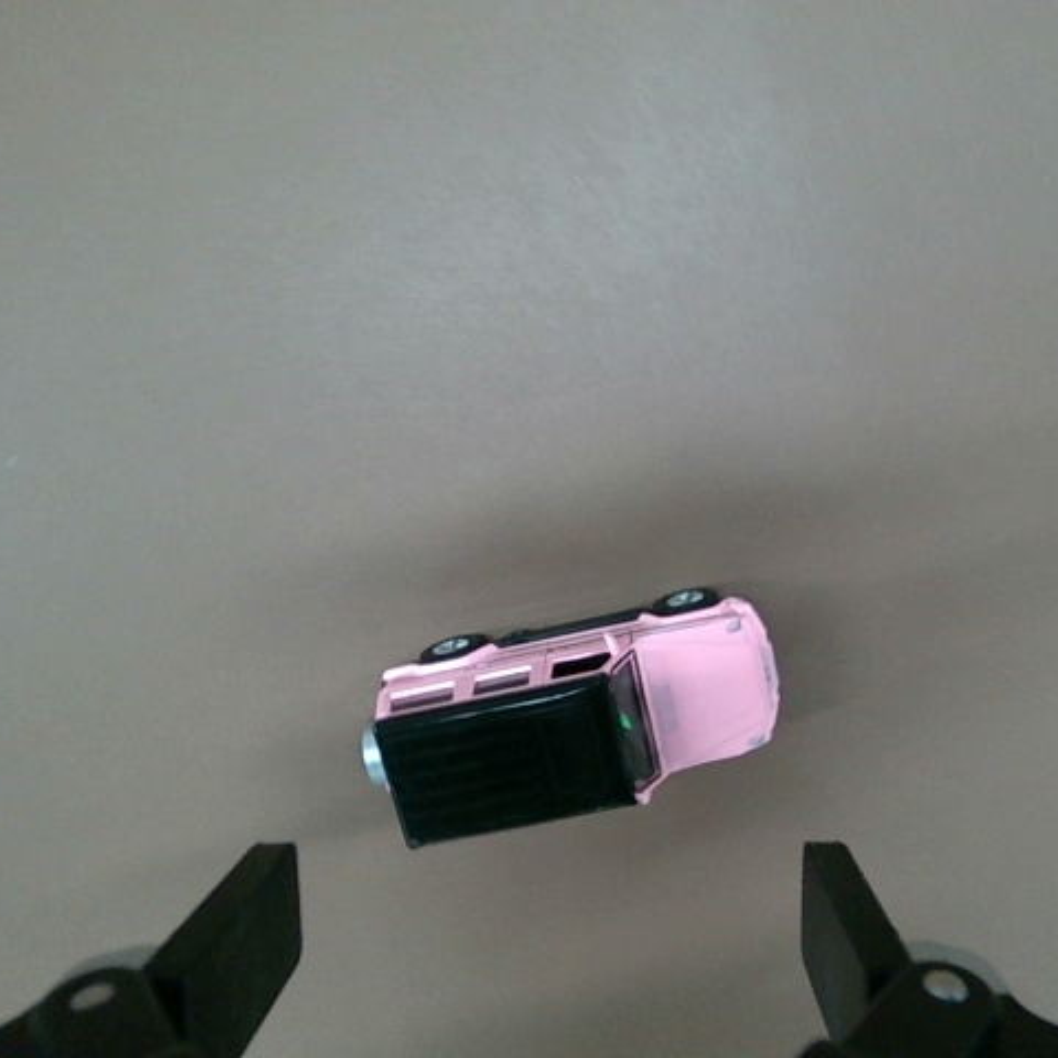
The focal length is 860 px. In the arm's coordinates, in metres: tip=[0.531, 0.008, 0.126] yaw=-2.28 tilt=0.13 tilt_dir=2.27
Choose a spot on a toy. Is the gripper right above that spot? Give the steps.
Toy: pixel (578, 728)
Spot straight below the gripper: (574, 705)
Gap right in the image ≈ 0.001 m
Gap up in the image ≈ -0.007 m
Image right, in the arm's axes = (cos(yaw), sin(yaw)) = (cos(-2.28), sin(-2.28)) = (-0.651, -0.759)
Image up, in the arm's axes = (-sin(yaw), cos(yaw)) = (0.759, -0.651)
Move = gap right × image right + gap up × image up = 0.001 × (-0.651, -0.759) + (-0.007) × (0.759, -0.651) = (-0.006, 0.004) m
Target = tip + move = (0.531, 0.008) + (-0.006, 0.004) = (0.525, 0.012) m
Length of the move = √((-0.006)² + 0.004²) = 0.007 m
Lined up (within 0.02 m)? 0.007 < 0.02, so yes
